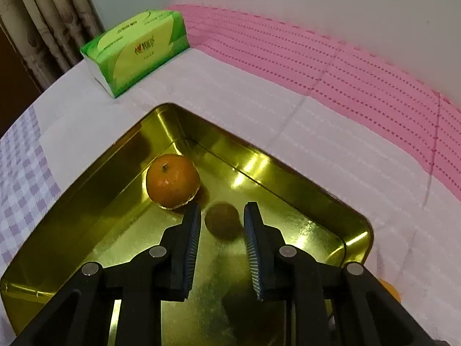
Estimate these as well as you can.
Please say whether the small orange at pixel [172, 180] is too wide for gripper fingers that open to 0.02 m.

Yep

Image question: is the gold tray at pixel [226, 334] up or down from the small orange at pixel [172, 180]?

Down

